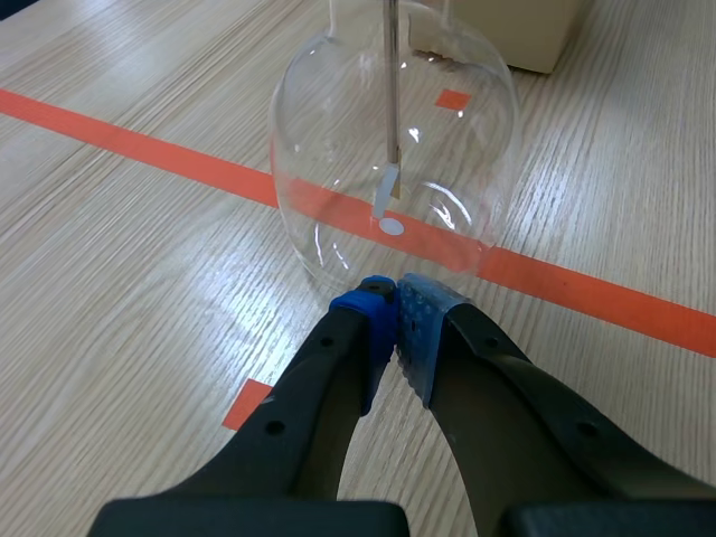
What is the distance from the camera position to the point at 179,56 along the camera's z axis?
1.029 feet

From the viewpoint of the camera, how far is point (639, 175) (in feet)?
0.734

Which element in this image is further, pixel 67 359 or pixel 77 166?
pixel 77 166

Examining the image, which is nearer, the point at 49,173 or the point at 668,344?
the point at 668,344

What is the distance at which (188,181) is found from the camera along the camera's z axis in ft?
0.787

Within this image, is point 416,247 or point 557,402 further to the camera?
point 416,247

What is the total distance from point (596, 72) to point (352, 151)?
0.168 metres

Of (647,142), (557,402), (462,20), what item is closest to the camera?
(557,402)

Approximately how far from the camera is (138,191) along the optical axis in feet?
0.782

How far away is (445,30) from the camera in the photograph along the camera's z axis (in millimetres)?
284

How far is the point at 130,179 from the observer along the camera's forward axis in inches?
9.60

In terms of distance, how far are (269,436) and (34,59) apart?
38.8 cm

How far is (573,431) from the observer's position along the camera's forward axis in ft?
0.247

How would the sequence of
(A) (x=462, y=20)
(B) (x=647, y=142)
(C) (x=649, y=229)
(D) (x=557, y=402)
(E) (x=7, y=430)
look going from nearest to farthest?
(D) (x=557, y=402)
(E) (x=7, y=430)
(C) (x=649, y=229)
(B) (x=647, y=142)
(A) (x=462, y=20)

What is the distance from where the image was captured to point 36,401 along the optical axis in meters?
0.175

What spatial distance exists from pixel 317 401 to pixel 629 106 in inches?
10.52

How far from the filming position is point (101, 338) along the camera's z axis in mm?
189

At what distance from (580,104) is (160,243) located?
24.8 centimetres

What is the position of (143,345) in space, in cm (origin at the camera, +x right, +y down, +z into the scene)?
(-9.3, 2.9, 18.6)

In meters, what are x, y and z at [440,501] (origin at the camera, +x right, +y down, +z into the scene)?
(0.026, 0.075, 0.146)

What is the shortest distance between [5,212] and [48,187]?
2.5cm

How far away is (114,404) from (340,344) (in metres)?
0.120

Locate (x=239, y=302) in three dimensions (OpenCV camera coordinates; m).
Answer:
(-0.054, 0.011, 0.195)
